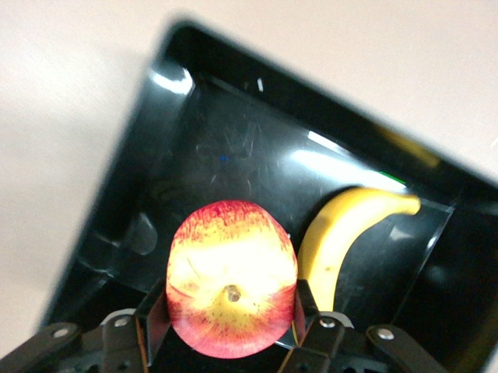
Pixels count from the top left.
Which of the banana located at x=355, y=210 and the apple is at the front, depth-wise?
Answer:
The apple
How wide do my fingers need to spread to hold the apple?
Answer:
Around 6.0 cm
